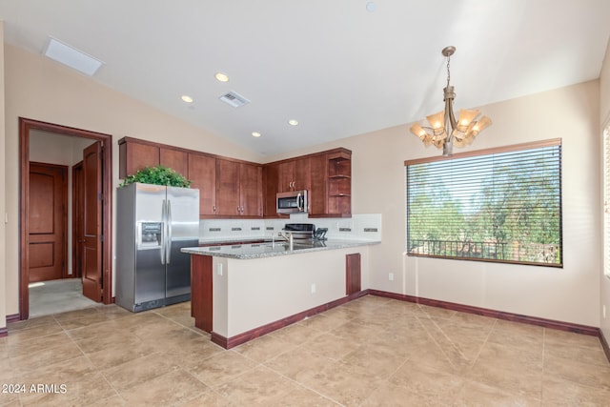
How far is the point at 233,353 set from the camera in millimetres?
2744

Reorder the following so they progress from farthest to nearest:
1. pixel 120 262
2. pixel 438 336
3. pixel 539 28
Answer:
pixel 120 262, pixel 438 336, pixel 539 28

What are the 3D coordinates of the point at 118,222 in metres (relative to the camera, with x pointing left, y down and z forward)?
(2.71, 0.28, 4.38)

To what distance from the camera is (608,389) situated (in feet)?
7.11

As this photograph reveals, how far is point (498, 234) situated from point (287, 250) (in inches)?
104

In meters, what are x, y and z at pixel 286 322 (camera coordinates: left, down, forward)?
(0.21, 1.34, 3.40)

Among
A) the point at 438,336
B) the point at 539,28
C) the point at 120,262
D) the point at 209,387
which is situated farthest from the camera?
the point at 120,262

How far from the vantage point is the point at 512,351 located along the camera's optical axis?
2779 mm

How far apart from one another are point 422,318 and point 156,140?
4.69 meters

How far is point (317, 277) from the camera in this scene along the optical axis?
153 inches

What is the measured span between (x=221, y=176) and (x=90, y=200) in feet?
6.80

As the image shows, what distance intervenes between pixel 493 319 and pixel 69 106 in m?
6.12

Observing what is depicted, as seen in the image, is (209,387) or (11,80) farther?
(11,80)

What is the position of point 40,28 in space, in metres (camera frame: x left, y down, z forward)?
(2.89, -1.92, 3.30)

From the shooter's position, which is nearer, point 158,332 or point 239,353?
point 239,353

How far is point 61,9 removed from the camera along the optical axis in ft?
9.86

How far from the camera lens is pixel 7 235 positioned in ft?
11.7

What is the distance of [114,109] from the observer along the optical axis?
448 centimetres

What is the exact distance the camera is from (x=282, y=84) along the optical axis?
3.88 m

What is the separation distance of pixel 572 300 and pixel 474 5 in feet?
10.4

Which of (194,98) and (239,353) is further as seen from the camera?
(194,98)

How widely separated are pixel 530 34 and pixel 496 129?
4.20 ft

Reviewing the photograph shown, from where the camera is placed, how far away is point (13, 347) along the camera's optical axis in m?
2.86
